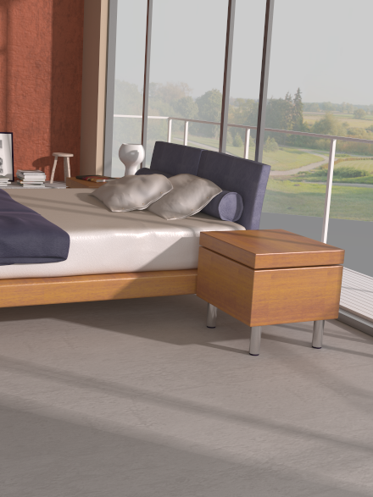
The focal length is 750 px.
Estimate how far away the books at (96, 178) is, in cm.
659.4
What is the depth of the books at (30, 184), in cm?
833.3
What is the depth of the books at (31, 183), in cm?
833.5
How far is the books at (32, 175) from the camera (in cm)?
831.3
